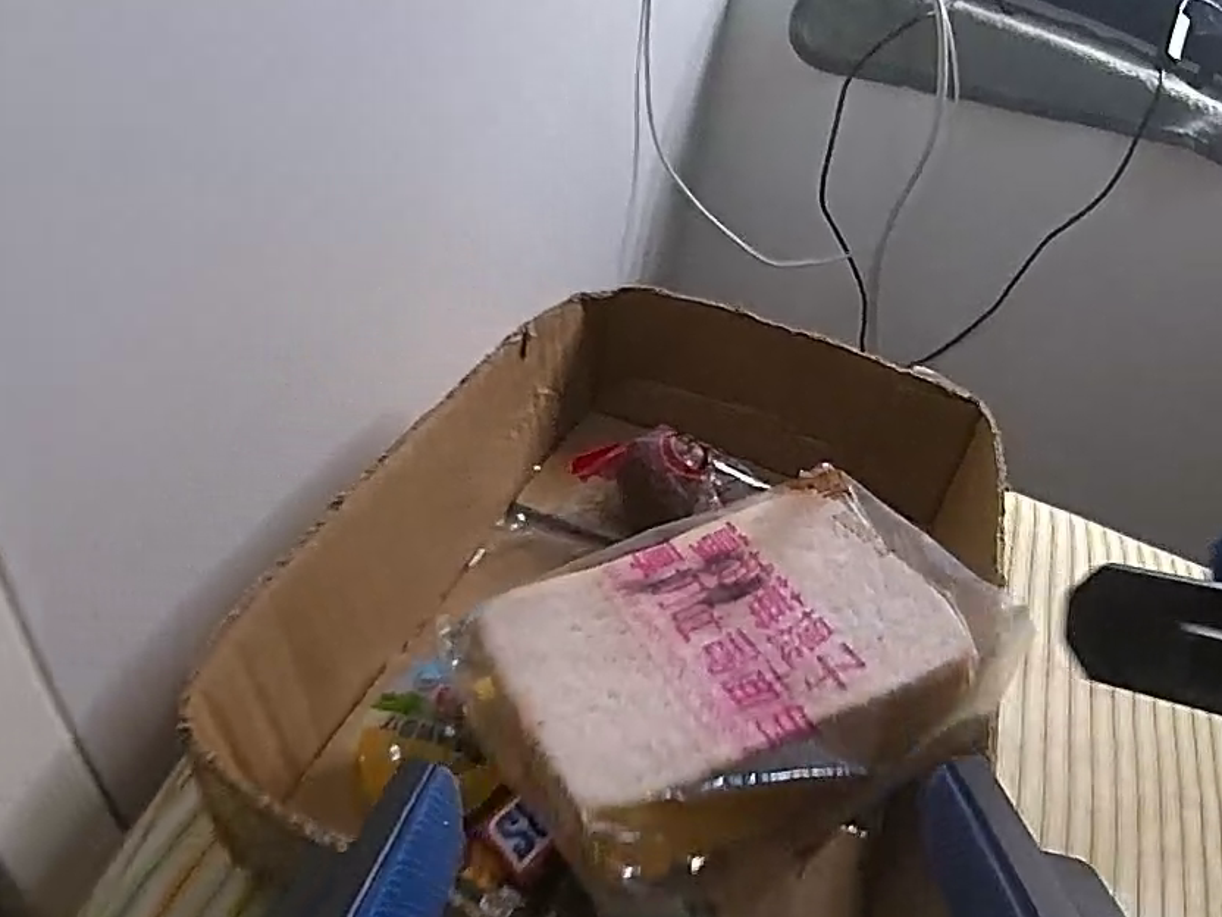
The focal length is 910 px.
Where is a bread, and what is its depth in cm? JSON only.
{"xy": [714, 687], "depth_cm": 19.2}
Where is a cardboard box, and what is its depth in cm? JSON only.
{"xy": [381, 566], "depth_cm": 24.4}
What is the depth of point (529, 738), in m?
0.185
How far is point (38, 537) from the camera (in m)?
0.163
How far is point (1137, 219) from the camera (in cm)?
59.4
